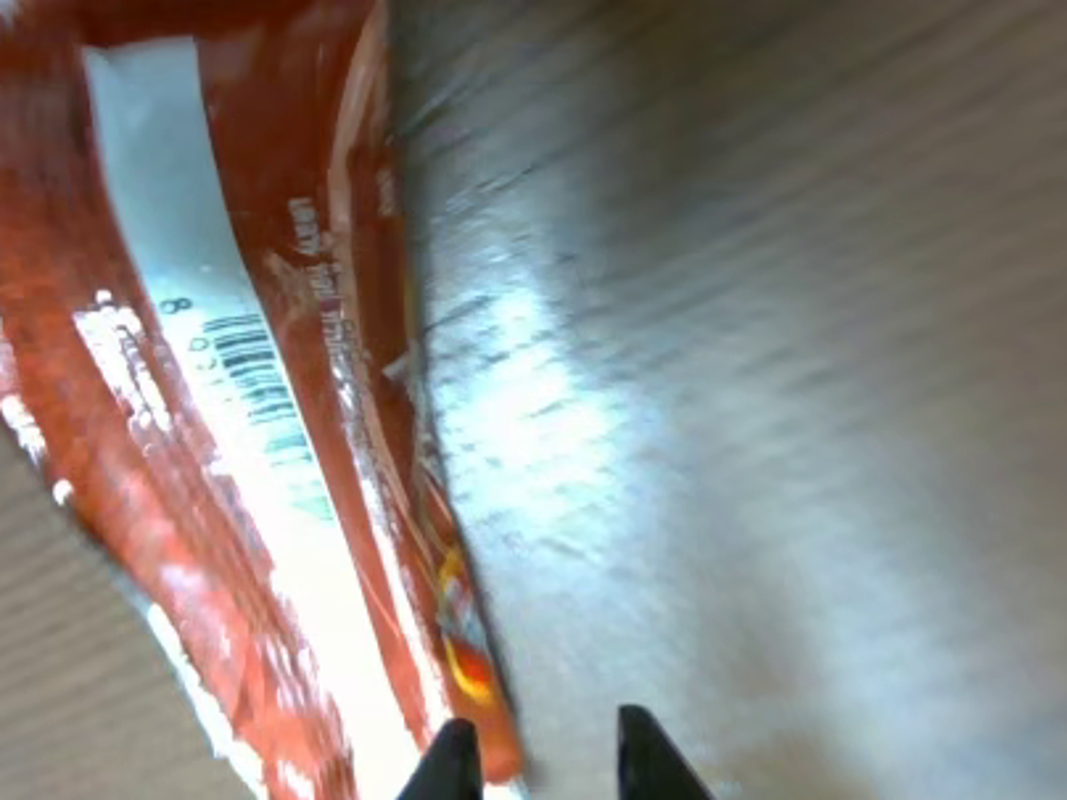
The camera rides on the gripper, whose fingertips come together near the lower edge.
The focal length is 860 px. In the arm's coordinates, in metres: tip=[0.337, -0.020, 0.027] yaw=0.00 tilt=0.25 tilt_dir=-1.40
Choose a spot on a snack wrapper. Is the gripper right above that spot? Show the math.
Snack wrapper: pixel (128, 170)
Where the gripper would land: (512, 538)
Error right in the image ≈ -0.038 m
Error up in the image ≈ 0.057 m
Image right, in the arm's axes = (cos(yaw), sin(yaw)) = (cos(0.00), sin(0.00)) = (1.000, 0.000)
Image up, in the arm's axes = (-sin(yaw), cos(yaw)) = (0.000, 1.000)
Move = error right · image right + error up · image up = -0.038 · (1.000, 0.000) + 0.057 · (0.000, 1.000) = (-0.038, 0.057) m
Target = tip + move = (0.337, -0.020) + (-0.038, 0.057) = (0.299, 0.037) m
Length of the move = √((-0.038)² + 0.057²) = 0.069 m
Lined up (within 0.02 m)? 0.069 ≥ 0.02, so no
